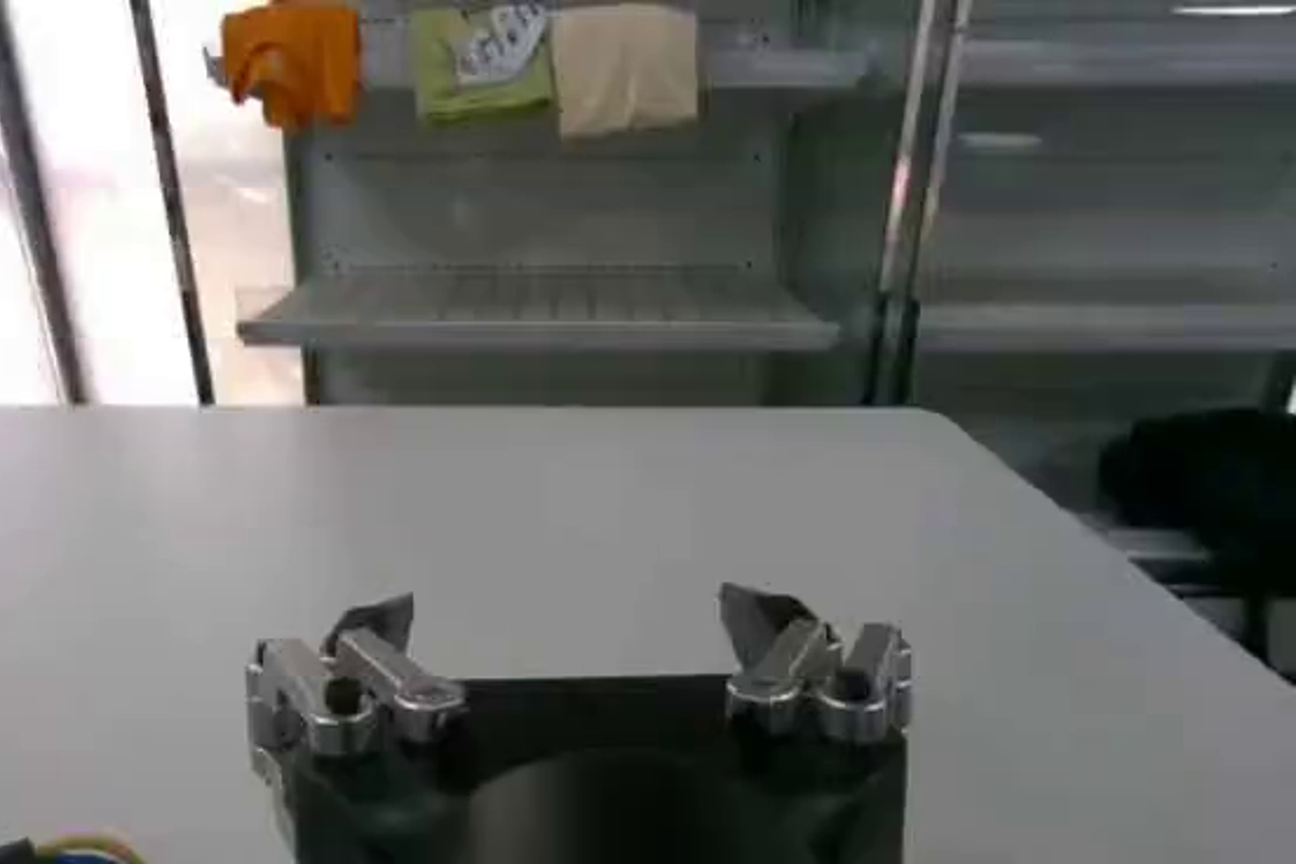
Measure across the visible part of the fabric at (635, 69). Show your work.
Physical size ≈ 18.5 cm
Edges: (558, 74), (696, 66)
Size in the image = sqrt((696 - 558)^2 + (74 - 66)^2) = 138 px
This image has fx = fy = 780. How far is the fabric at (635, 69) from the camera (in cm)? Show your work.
Distance = focal length * physical size / size in the image = 780 * 18.5 / 138 = 104.6 cm
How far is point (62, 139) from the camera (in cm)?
168.8
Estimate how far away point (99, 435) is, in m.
0.593
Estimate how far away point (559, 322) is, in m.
1.175
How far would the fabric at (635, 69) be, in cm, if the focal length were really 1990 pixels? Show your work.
Distance = focal length * physical size / size in the image = 1990 * 18.5 / 138 = 266.8 cm
